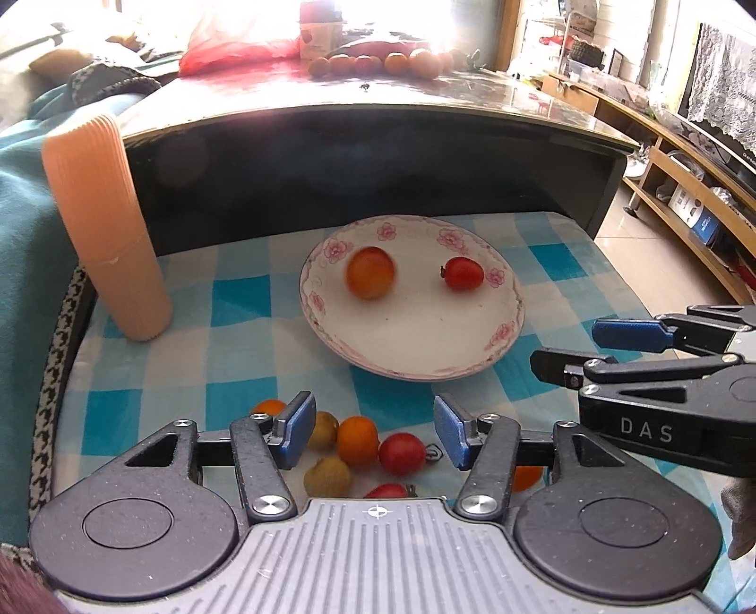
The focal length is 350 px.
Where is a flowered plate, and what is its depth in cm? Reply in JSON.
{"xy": [425, 350], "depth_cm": 26.0}
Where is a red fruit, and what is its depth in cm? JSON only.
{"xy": [463, 273], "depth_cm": 28.7}
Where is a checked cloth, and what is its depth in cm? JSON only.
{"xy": [227, 331], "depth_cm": 26.6}
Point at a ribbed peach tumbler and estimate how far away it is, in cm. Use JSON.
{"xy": [114, 227], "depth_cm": 17.4}
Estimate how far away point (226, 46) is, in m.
0.46
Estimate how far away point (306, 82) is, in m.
0.32
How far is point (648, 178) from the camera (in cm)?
93.2
